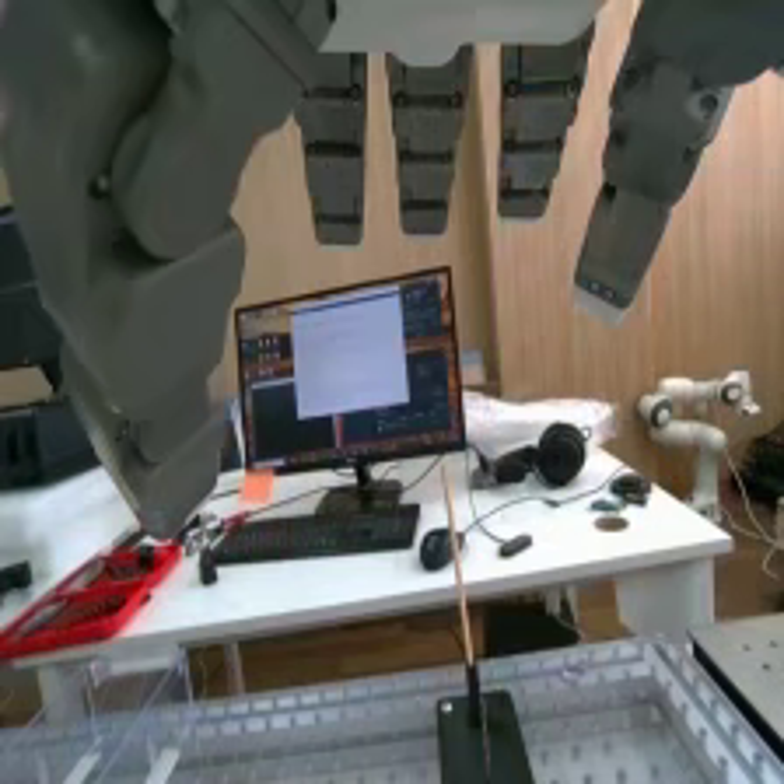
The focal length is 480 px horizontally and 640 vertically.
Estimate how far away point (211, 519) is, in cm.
122.0
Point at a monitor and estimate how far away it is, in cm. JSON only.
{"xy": [358, 376], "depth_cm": 114.5}
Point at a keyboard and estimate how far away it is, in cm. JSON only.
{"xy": [390, 530], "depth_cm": 97.1}
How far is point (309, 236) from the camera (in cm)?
278.3
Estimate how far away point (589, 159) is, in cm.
258.8
